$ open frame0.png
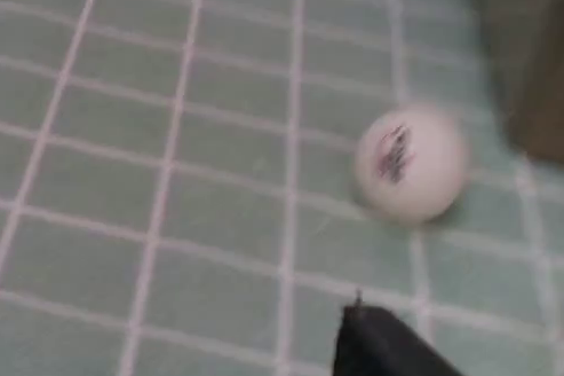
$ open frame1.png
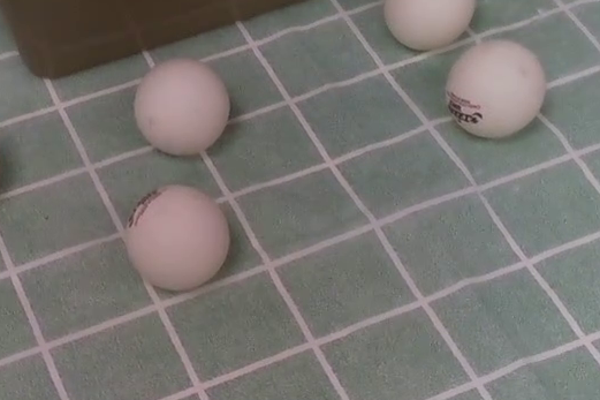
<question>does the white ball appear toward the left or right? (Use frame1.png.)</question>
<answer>left</answer>
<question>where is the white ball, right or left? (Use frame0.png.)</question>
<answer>right</answer>
